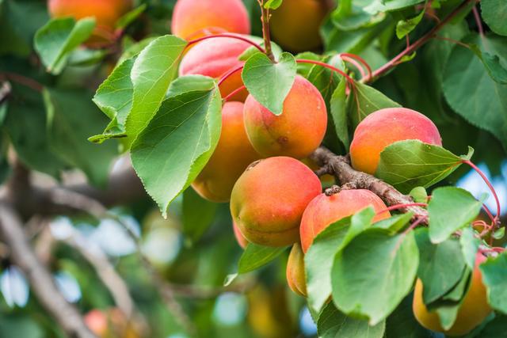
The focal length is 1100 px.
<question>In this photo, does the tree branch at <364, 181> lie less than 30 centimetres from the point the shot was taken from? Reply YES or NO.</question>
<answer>NO</answer>
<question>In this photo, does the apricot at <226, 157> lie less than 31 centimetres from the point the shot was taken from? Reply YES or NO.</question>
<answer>NO</answer>
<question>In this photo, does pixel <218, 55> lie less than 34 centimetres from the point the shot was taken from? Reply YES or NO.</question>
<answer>NO</answer>
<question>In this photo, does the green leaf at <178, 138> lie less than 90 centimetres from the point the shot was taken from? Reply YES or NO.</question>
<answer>YES</answer>
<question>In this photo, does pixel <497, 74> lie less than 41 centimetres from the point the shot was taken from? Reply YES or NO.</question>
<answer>NO</answer>
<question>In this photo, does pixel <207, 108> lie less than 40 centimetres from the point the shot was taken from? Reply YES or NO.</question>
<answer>NO</answer>
